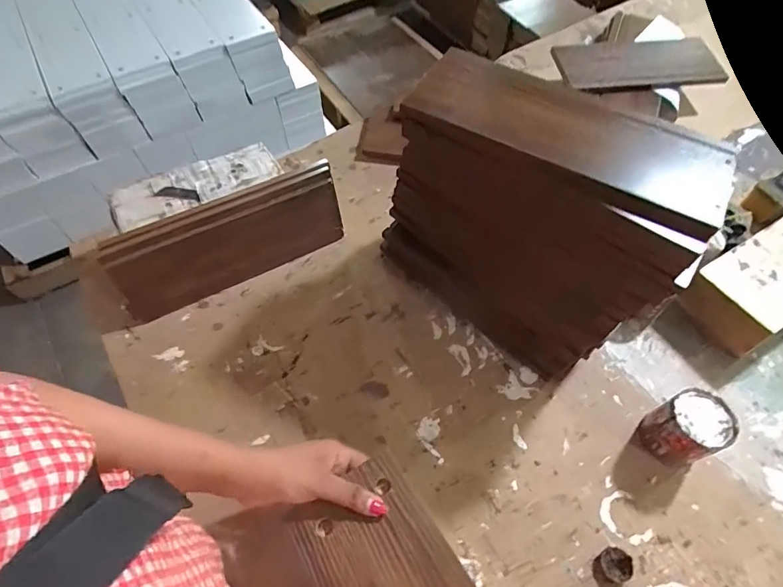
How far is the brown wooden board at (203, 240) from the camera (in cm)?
59.7
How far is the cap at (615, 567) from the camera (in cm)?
45.3
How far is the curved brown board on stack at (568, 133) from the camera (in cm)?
42.0
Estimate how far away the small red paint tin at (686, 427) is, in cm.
50.0
